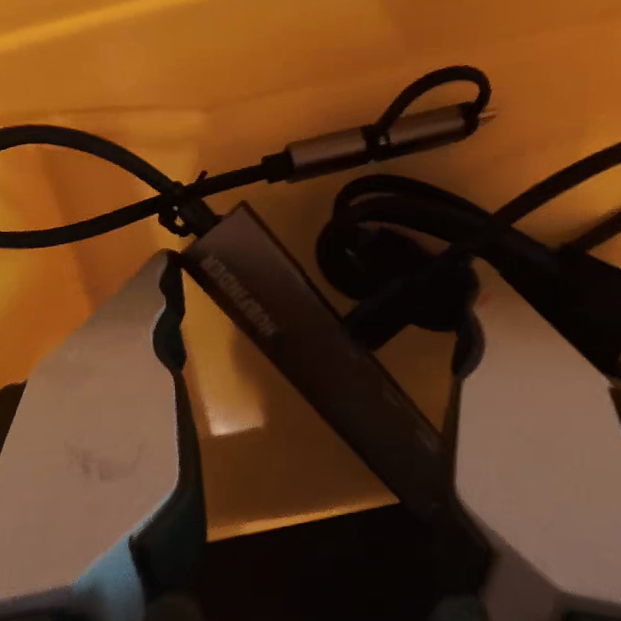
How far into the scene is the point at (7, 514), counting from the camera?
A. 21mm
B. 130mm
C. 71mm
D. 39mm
C. 71mm
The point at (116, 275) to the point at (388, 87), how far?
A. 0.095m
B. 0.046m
A. 0.095m
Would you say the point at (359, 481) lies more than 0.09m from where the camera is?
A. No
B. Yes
B. Yes
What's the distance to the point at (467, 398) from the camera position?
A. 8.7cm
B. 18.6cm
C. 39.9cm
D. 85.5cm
A. 8.7cm
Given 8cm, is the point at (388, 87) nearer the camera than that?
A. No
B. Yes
A. No
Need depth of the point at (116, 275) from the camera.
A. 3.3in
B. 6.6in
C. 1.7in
B. 6.6in
